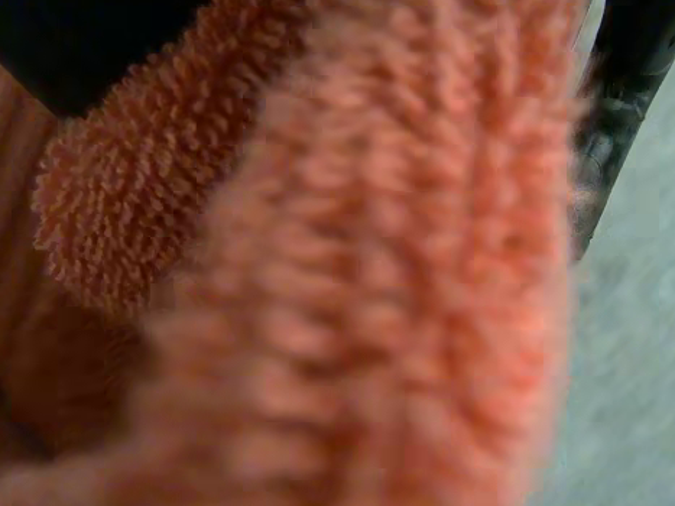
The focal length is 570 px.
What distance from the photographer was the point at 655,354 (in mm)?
459

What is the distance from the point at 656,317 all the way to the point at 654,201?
0.316ft

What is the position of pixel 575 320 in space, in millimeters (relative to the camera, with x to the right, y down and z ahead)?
(200, 56, 465)

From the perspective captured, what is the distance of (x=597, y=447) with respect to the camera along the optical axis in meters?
0.477

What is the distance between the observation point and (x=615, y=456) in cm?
47.5

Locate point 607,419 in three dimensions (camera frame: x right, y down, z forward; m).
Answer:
(0.232, 0.144, 0.472)

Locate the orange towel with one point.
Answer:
[353, 275]

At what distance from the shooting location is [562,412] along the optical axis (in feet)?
1.567

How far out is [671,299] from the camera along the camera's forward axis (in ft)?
1.479

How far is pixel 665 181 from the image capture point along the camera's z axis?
1.442 feet

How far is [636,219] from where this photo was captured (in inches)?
17.59

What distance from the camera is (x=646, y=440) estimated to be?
0.469 meters
